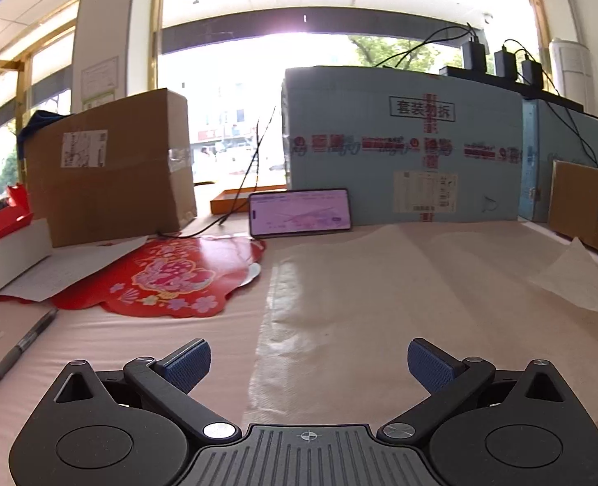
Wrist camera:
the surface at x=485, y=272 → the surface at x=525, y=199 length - 41 centimetres
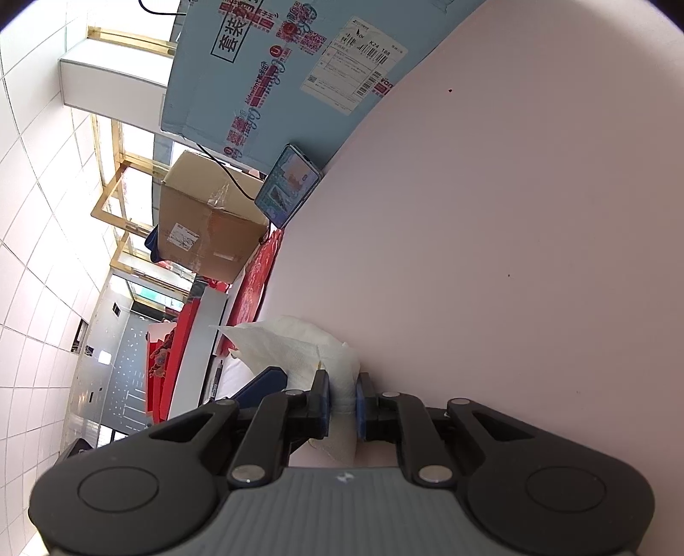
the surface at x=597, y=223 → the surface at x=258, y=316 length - 46 centimetres
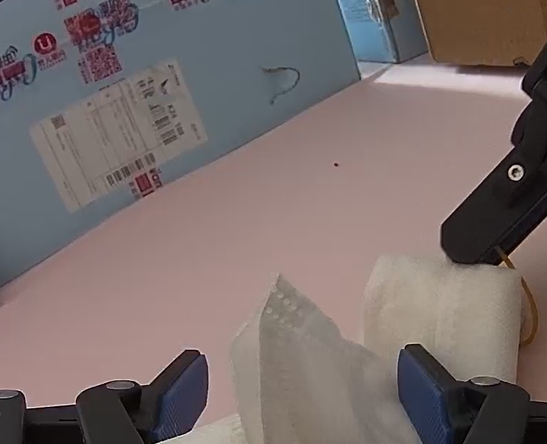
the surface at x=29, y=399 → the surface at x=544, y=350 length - 24 centimetres
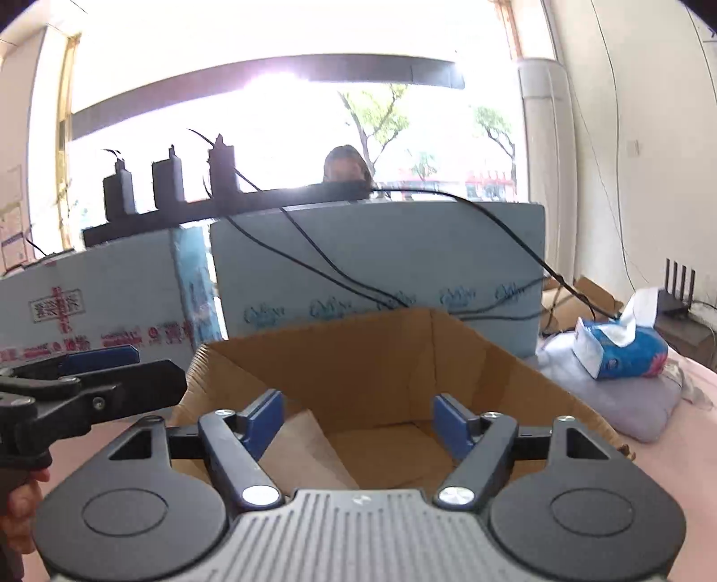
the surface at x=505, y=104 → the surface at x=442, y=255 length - 259 centimetres
